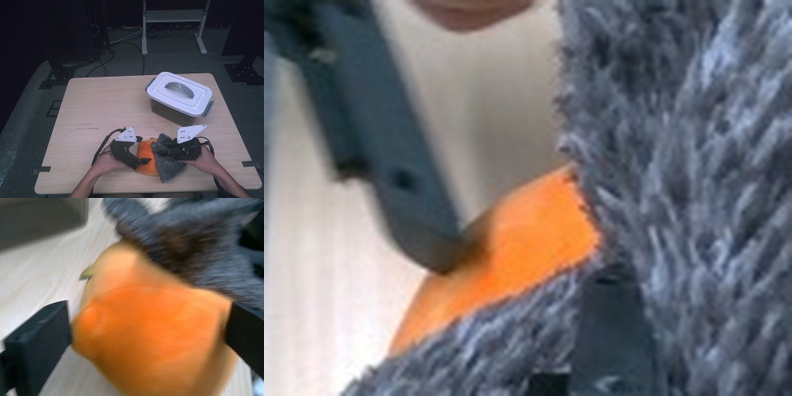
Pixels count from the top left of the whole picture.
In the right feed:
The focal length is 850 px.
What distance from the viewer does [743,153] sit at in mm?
80

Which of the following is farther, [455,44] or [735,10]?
[455,44]

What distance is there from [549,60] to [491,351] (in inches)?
9.57

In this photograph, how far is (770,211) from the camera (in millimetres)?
78

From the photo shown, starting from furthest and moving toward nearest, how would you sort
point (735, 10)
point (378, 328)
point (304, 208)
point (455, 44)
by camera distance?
1. point (455, 44)
2. point (304, 208)
3. point (378, 328)
4. point (735, 10)

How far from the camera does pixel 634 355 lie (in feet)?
0.258

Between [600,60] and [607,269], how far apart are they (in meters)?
0.023

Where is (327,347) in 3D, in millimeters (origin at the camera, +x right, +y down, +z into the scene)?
(-55, 42, 241)

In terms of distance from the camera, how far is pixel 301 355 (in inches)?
9.47

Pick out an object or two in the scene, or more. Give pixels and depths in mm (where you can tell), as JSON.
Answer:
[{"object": "grey cloth", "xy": [716, 168], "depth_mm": 80}, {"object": "orange fruit", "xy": [510, 246]}]

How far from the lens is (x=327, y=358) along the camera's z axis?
0.238 m

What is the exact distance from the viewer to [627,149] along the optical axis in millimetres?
89

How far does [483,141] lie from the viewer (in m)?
0.297

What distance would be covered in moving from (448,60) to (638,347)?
268mm

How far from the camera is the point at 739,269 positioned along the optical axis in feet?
0.257

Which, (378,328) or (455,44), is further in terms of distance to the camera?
(455,44)

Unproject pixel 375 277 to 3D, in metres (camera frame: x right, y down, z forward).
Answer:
(-0.045, 0.024, 0.258)

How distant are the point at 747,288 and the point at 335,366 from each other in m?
0.178
